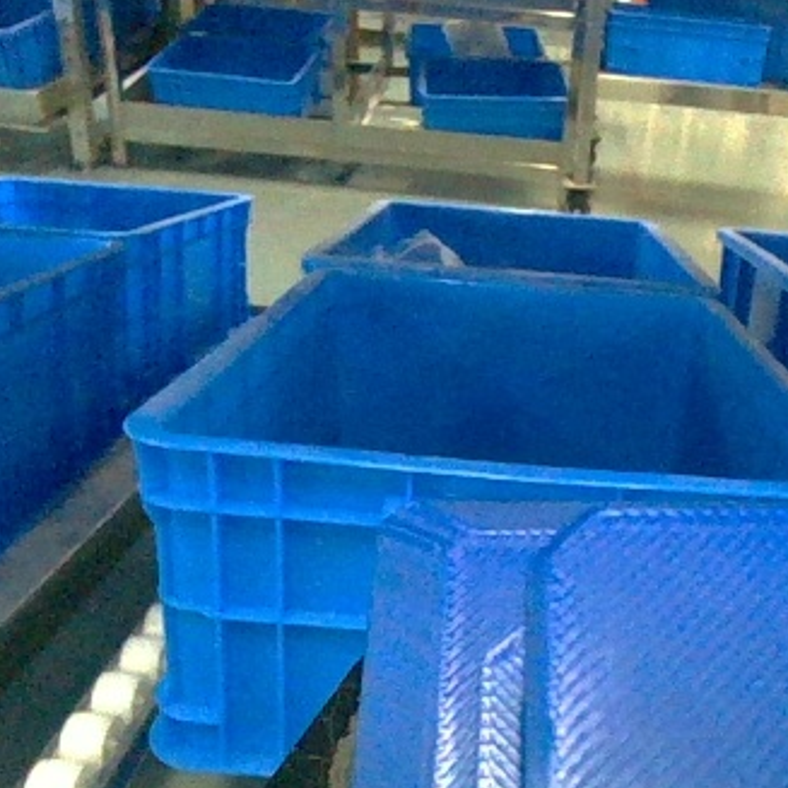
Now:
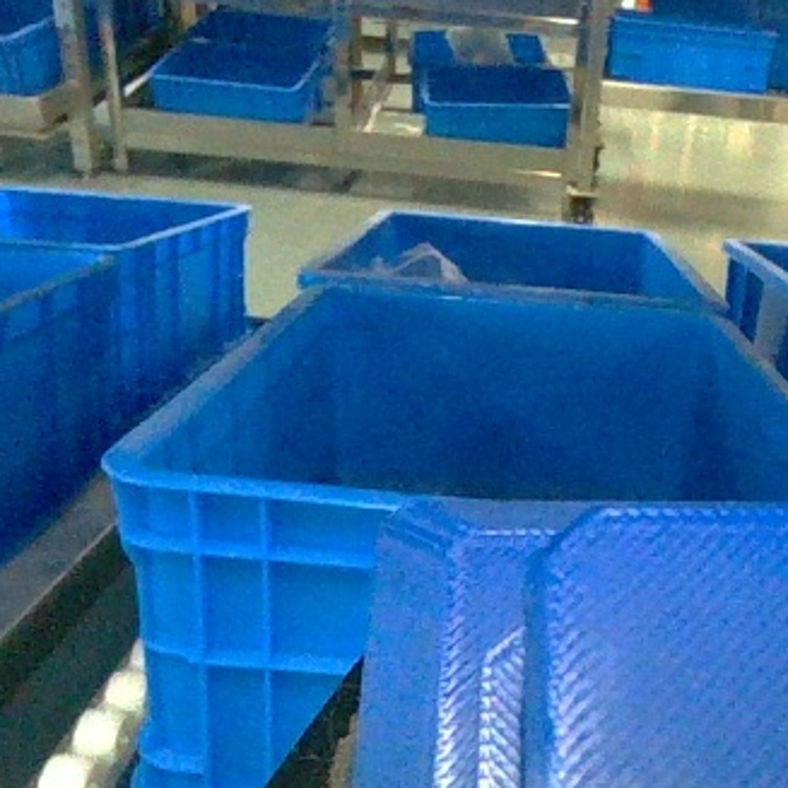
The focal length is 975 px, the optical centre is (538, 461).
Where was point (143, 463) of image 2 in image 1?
[162, 427]
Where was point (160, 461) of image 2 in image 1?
[177, 427]
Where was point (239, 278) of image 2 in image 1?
[241, 266]
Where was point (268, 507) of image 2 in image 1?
[282, 467]
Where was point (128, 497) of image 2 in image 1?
[149, 459]
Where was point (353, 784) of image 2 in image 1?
on the gripper
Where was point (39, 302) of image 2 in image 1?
[53, 284]
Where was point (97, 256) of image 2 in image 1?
[106, 242]
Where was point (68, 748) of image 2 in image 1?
[87, 707]
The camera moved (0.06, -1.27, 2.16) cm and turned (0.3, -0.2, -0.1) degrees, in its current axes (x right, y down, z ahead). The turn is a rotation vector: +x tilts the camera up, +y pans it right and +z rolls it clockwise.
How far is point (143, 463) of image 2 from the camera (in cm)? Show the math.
Same point in image 1: (162, 427)
Lens distortion: small
Corrected for the turn = (162, 427) rotated by (-0.3, 0.2, 0.1) degrees = (166, 432)
Shift in y = 432 - 463 = -31 px
Pixels from centre = 432 - 461 = -29 px
Depth = (focal length * move down - pixels from centre * move ahead) / shift = (975 * (-1.27) - (-29) * 2.16) / (-31) = (-1238.25 - (-62.64)) / (-31) = -1175.61 / (-31) = 37.9 cm
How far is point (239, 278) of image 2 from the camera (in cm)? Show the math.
Same point in image 1: (241, 266)
Lens distortion: small
Corrected for the turn = (241, 266) rotated by (-0.3, 0.2, 0.1) degrees = (245, 271)
Shift in y = 271 - 278 = -7 px, too small to triangulate
Estimated depth: about 117.5 cm
